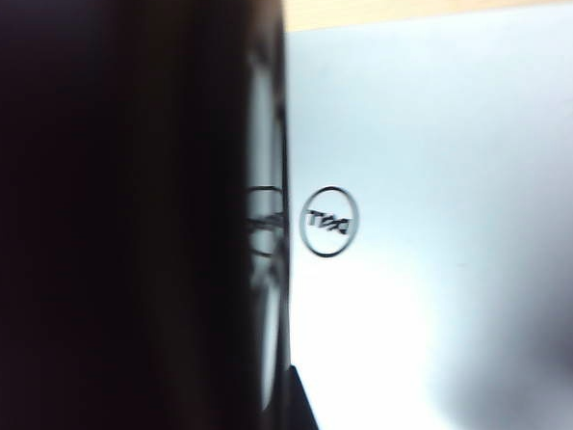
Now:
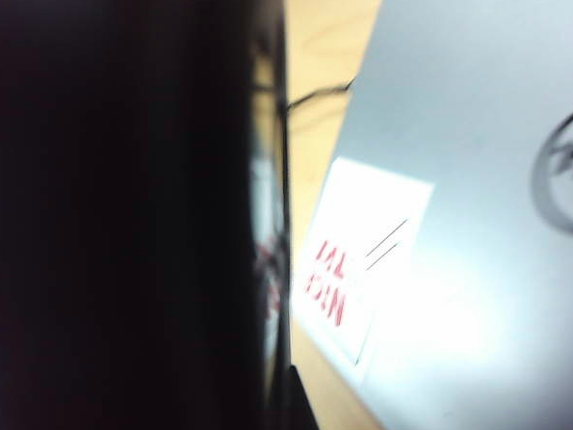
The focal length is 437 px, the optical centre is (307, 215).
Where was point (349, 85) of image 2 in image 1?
hidden
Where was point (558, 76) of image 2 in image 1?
[310, 171]
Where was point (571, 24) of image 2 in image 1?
[314, 144]
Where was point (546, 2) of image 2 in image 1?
[303, 127]
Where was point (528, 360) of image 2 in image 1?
[304, 322]
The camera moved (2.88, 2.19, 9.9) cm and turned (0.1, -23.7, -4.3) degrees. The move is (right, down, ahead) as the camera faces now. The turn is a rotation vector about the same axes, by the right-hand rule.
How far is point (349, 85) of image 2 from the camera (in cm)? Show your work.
Same point in image 1: hidden, so can't triangulate
Depth by eye ≈ 30.9 cm
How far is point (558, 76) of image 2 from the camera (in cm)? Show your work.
Same point in image 1: (310, 171)
Lens distortion: small
Corrected for the turn = (310, 171) rotated by (-0.1, 23.7, 4.3) degrees = (506, 175)
Shift in y = 175 - 76 = 99 px
Pixels from centre = 175 - 215 = -40 px
Depth = (focal length × move down - pixels from centre × move ahead) / shift = (437 × 2.19 - (-40) × 9.9) / 99 = (957.03 - (-396)) / 99 = 1353.03 / 99 = 13.7 cm
